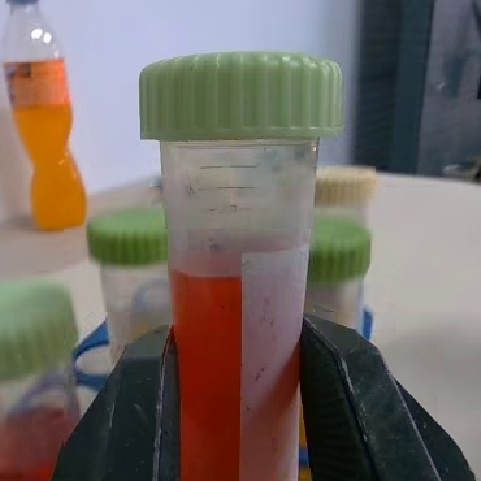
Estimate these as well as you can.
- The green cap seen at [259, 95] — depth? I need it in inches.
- 2.9 in
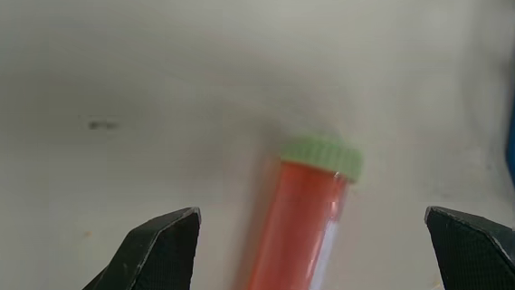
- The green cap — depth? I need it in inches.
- 5.7 in
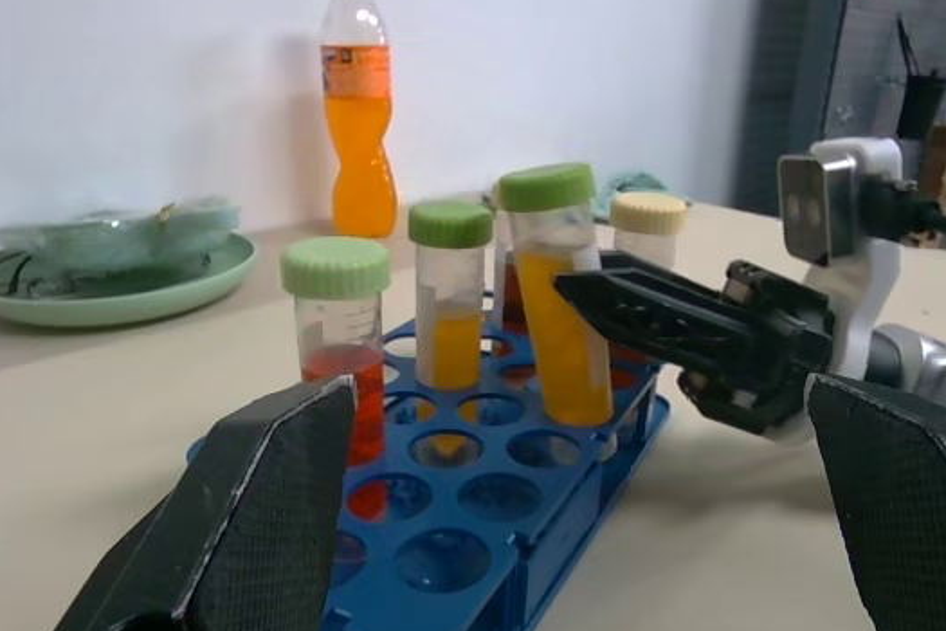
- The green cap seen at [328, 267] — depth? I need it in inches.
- 8.6 in
